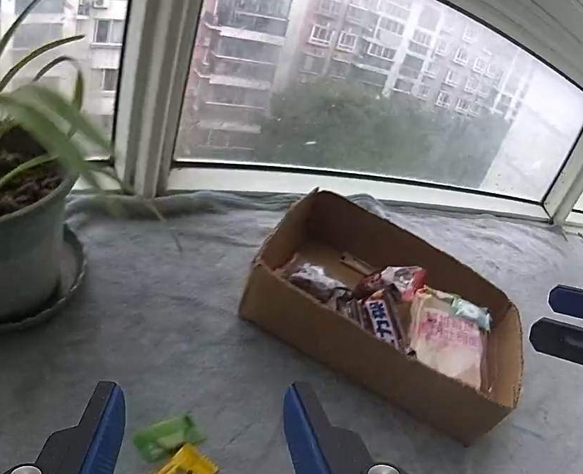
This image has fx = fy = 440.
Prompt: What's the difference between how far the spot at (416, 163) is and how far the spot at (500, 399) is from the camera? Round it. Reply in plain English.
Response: By about 33 cm.

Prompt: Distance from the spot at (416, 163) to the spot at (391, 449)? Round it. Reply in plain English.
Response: Best guess: 47 cm.

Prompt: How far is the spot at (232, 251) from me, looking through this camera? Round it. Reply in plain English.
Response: The depth is 44 cm.

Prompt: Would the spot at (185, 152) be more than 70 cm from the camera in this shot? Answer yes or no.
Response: No.

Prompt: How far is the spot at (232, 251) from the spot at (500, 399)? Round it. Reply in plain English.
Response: roughly 30 cm

